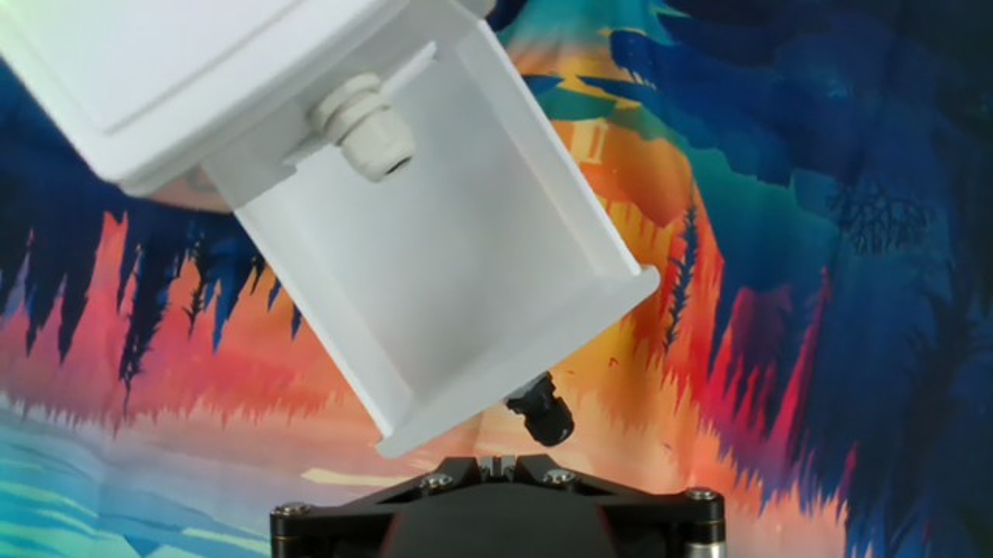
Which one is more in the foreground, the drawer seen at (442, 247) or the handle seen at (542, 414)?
The handle
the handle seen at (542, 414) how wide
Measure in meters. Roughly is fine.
Approximately 0.02 m
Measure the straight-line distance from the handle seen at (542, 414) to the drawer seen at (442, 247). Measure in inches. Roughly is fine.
Approximately 5 in
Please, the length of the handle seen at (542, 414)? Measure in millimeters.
Approximately 37 mm
